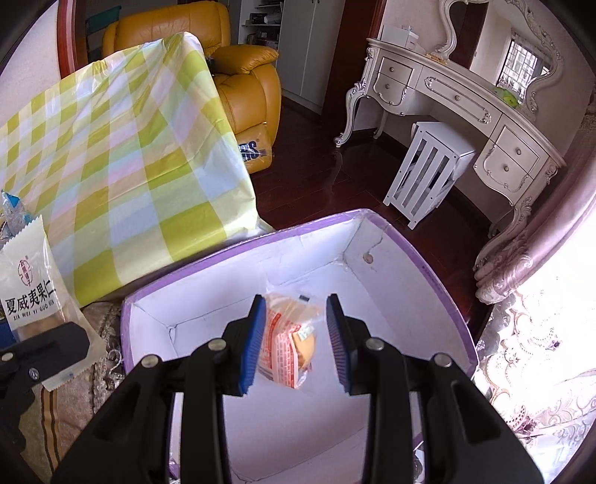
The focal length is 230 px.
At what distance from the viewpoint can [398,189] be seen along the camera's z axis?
3.415 feet

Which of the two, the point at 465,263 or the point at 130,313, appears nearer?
the point at 130,313

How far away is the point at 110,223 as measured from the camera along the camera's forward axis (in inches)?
7.21

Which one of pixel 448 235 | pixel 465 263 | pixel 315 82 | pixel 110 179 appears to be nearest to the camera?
pixel 110 179

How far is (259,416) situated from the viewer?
0.216 m

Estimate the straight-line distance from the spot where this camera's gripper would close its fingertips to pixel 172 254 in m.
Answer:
0.128

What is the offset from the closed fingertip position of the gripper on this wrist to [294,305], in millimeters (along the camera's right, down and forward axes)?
(-4, 17, 70)

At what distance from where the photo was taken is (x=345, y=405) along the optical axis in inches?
9.11

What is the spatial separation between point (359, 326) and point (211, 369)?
0.204 ft

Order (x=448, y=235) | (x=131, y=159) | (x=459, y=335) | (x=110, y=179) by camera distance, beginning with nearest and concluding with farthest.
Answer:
1. (x=459, y=335)
2. (x=110, y=179)
3. (x=131, y=159)
4. (x=448, y=235)

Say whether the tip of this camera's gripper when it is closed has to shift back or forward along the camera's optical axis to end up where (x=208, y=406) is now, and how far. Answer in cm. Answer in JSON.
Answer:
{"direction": "back", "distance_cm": 8.0}

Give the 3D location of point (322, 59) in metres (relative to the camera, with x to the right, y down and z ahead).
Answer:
(0.193, -1.454, 1.348)

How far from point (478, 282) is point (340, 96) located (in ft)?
4.579

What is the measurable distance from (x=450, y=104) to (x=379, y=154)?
2.528 feet

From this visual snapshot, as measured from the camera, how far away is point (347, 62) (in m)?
1.075

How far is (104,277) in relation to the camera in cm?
15.3

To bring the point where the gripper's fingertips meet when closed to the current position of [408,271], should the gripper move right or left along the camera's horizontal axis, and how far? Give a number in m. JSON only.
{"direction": "right", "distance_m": 0.135}

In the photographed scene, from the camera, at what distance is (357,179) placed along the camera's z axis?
126.2 centimetres

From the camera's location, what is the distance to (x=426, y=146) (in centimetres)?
79.7

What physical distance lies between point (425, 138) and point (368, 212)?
2.610ft

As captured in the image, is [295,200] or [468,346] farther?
[295,200]

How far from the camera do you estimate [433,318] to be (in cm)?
23.2

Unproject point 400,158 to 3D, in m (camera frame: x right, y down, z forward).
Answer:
(0.774, -0.658, 1.513)

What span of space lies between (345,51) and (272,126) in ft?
2.501

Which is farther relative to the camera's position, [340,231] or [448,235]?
[448,235]

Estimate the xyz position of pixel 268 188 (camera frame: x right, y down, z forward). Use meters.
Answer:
(-0.142, -0.280, 1.105)

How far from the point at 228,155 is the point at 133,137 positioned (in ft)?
0.696
